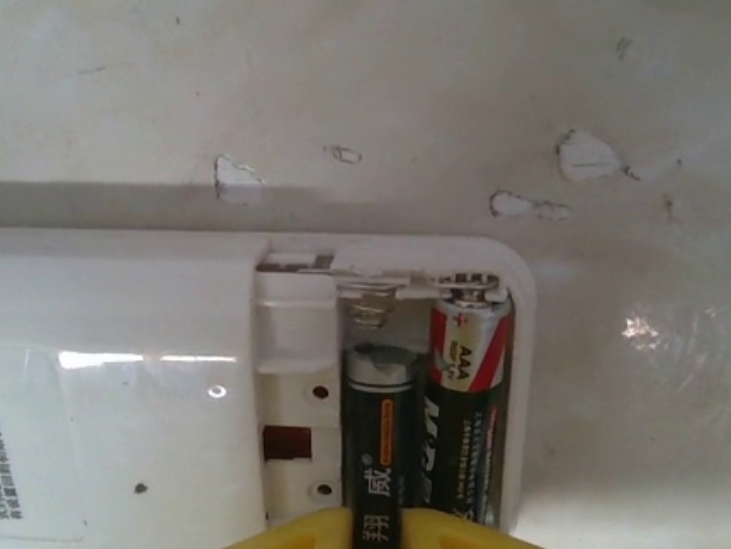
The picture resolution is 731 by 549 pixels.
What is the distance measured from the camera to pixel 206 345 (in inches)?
3.30

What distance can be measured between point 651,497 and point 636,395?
0.060 feet

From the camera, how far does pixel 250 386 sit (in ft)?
0.278

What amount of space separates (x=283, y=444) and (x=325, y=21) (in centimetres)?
5.6

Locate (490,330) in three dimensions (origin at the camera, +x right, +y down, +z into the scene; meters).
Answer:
(0.016, 0.007, 0.084)

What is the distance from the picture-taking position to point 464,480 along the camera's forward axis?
0.090 meters

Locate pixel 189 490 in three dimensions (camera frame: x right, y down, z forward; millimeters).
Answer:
(-24, 29, 91)

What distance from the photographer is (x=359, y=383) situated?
8.6cm

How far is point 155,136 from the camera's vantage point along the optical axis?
0.308 ft

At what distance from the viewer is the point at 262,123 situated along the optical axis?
0.091 m

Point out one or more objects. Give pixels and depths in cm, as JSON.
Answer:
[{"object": "dark battery", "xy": [379, 468], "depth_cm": 8.9}]

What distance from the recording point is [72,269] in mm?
86

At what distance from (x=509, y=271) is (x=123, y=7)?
0.203ft

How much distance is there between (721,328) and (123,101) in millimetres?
89

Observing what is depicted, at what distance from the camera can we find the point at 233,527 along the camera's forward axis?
0.303 feet
